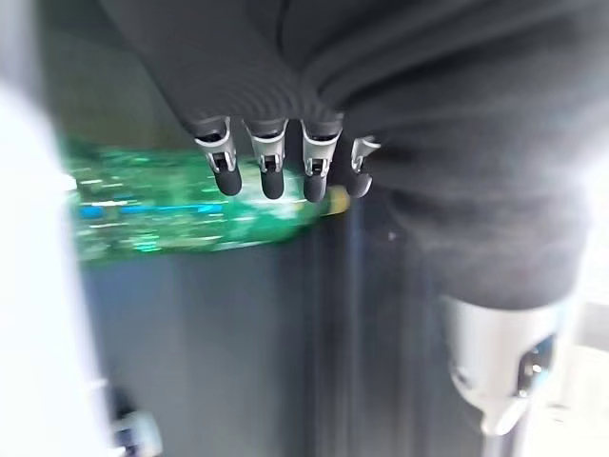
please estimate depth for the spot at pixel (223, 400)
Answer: around 40.0 cm
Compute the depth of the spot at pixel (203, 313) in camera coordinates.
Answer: around 36.4 cm
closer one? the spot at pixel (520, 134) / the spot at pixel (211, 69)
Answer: the spot at pixel (520, 134)
